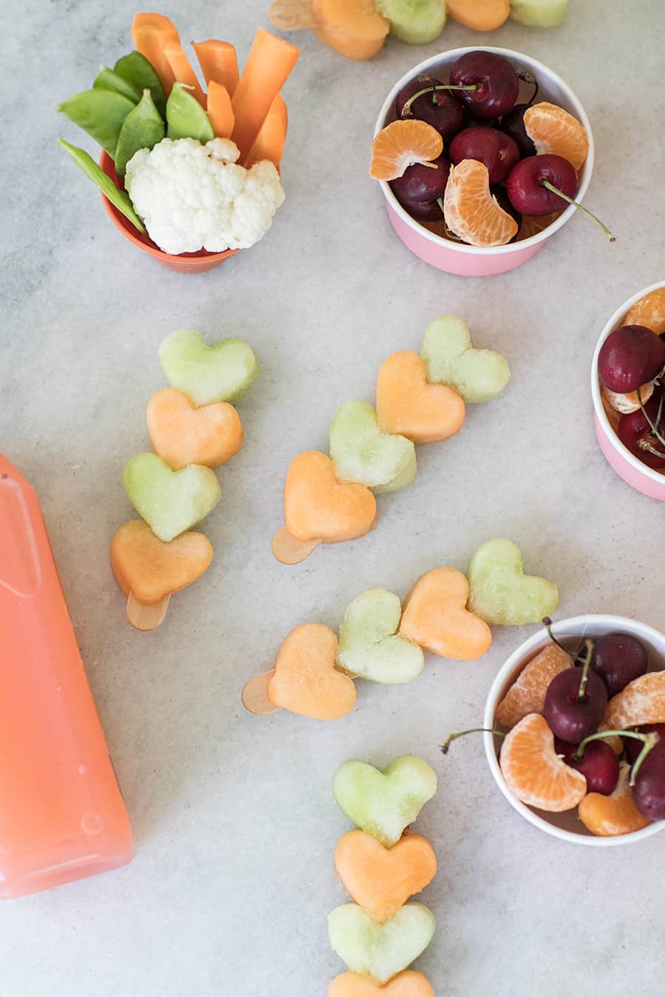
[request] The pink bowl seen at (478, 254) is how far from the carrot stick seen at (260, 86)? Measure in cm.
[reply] 11.4 centimetres.
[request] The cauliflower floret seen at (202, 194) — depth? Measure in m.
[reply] 0.597 metres.
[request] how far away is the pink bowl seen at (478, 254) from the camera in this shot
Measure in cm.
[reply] 62.2 centimetres.
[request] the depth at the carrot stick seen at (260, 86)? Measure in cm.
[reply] 59.8 centimetres.
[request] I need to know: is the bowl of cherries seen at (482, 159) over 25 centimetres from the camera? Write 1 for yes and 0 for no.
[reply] 1
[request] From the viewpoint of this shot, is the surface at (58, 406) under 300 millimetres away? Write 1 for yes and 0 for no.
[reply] 0
